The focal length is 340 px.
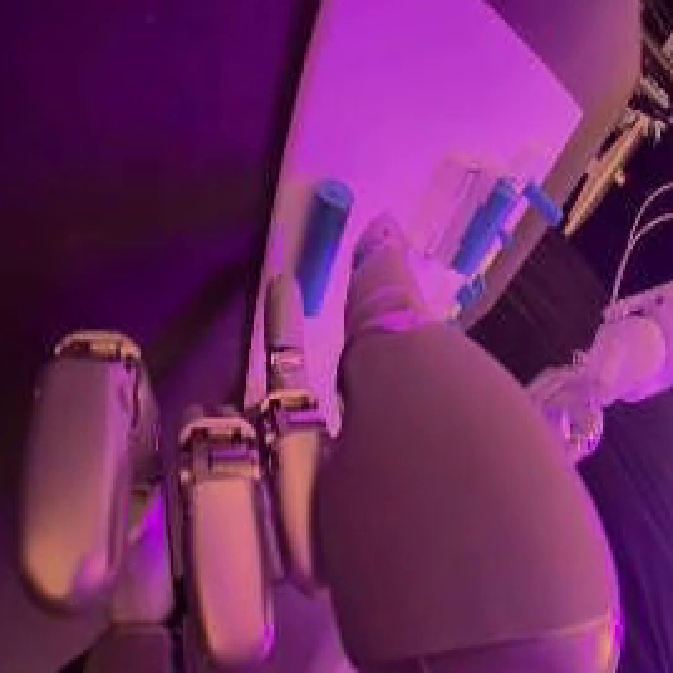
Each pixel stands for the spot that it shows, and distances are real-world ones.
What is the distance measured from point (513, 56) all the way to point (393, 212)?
0.343 ft

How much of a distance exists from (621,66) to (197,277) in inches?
21.32

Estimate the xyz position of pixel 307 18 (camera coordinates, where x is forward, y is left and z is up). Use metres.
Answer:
(0.084, 0.009, 0.075)

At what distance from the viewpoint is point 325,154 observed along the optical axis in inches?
4.71

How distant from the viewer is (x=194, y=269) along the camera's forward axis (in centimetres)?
11.8

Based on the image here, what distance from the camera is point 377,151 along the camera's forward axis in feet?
0.447

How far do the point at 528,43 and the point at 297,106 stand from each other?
0.156 metres

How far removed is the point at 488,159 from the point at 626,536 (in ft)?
5.610

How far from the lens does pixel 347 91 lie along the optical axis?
0.352ft

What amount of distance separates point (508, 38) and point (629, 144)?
1.718 m

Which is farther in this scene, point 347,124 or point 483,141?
point 483,141

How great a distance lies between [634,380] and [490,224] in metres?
0.300

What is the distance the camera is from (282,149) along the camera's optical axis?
0.110 meters

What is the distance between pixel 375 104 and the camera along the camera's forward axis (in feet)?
0.388

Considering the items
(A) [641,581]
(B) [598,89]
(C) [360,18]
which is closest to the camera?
(C) [360,18]

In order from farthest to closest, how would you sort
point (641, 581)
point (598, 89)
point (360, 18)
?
point (641, 581) > point (598, 89) > point (360, 18)

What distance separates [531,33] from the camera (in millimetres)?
148

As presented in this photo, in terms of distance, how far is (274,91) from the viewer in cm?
9.4

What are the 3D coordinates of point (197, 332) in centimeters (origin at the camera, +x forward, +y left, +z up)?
(13.9, 6.0, 0.2)

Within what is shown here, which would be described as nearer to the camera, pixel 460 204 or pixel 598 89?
pixel 460 204

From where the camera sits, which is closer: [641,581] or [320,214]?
[320,214]

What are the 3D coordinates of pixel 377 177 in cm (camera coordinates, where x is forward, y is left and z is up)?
(14.6, -1.8, 5.8)

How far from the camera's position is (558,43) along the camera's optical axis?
0.173 metres
